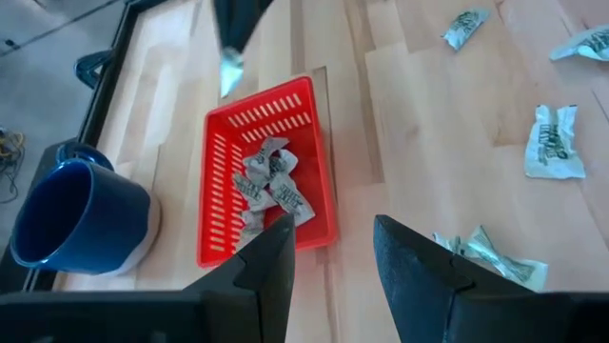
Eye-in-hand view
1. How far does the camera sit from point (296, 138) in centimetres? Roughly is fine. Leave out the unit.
32
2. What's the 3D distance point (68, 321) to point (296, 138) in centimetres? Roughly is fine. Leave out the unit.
29
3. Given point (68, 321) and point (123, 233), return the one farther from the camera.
point (123, 233)
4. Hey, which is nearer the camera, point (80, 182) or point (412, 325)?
point (412, 325)
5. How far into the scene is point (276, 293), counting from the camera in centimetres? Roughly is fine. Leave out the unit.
7
